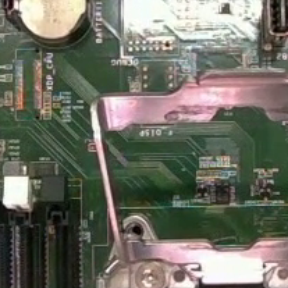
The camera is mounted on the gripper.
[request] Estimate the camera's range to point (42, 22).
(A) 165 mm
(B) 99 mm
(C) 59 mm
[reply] (A) 165 mm
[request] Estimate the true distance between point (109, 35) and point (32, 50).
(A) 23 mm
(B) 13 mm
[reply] (A) 23 mm
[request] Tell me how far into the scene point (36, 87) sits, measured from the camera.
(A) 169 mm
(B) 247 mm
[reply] (A) 169 mm
